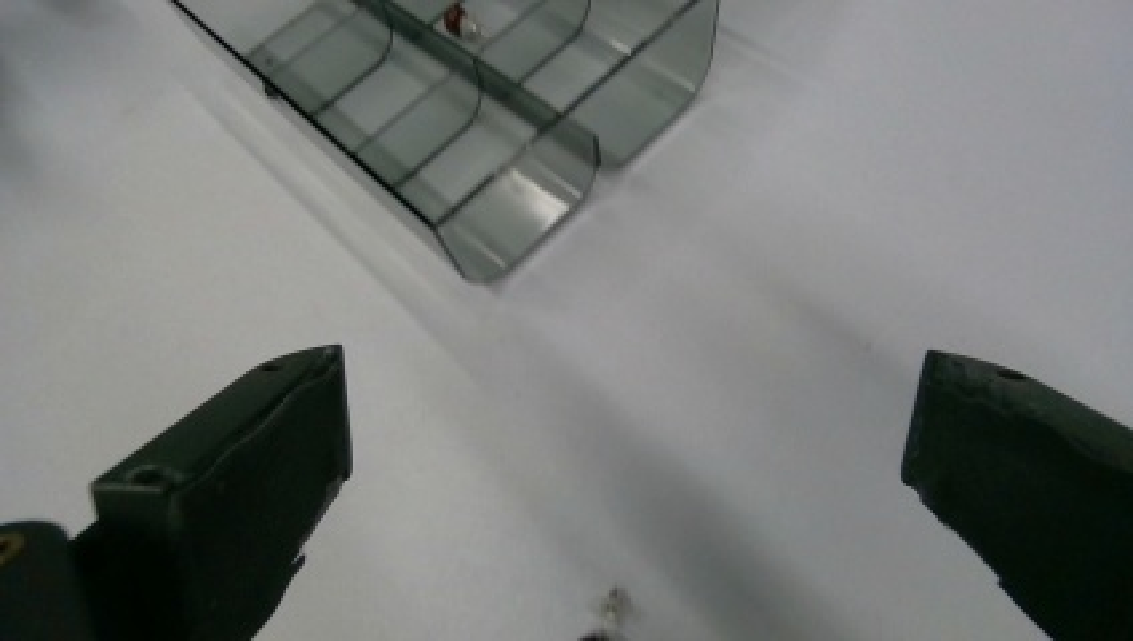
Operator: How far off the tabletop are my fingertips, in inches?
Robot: 2.5 inches
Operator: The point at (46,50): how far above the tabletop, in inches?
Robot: 0.0 inches
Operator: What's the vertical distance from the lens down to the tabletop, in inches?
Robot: 6.7 inches
